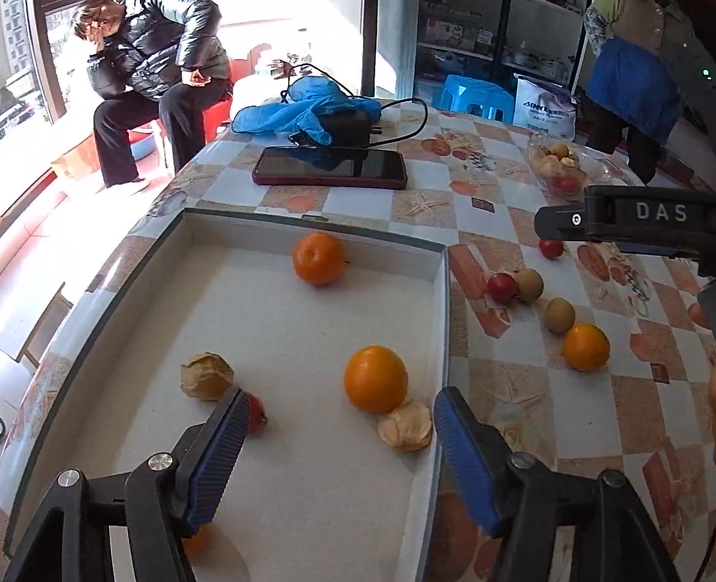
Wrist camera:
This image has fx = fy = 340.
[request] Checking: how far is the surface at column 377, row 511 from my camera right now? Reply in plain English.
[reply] Along the camera's viewing axis, the surface at column 377, row 511 is 5.7 in out.
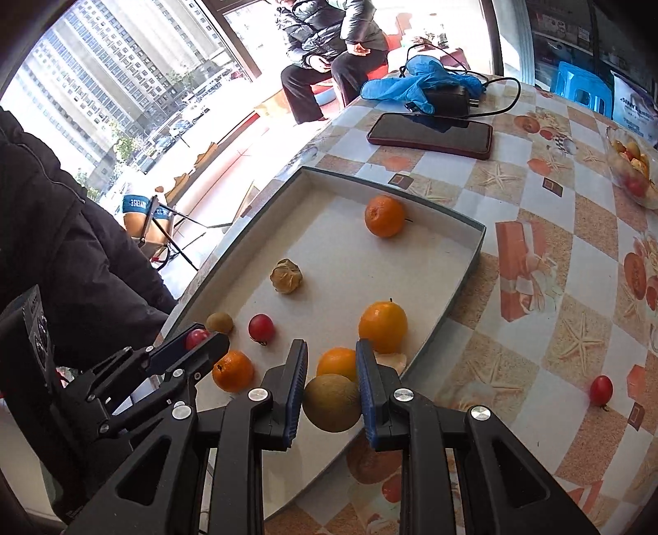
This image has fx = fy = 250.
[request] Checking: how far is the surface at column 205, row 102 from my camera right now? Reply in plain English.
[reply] Along the camera's viewing axis, the surface at column 205, row 102 is 57.7 in out.
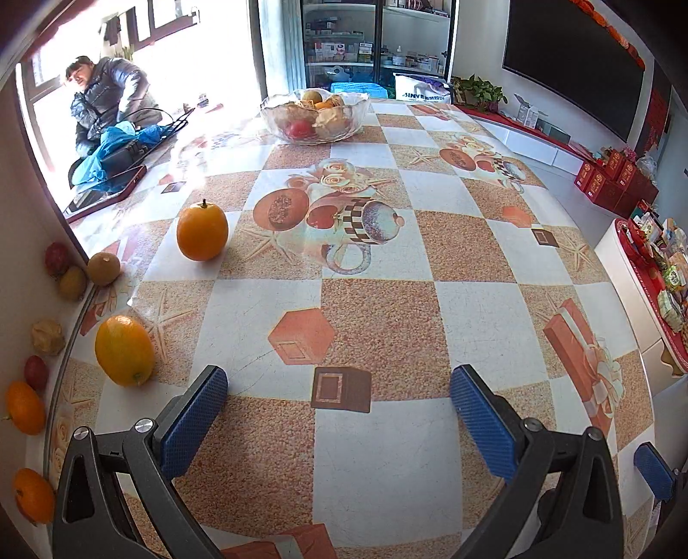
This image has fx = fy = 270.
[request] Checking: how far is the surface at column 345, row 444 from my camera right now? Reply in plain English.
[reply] Along the camera's viewing axis, the surface at column 345, row 444 is 3.8 in out.
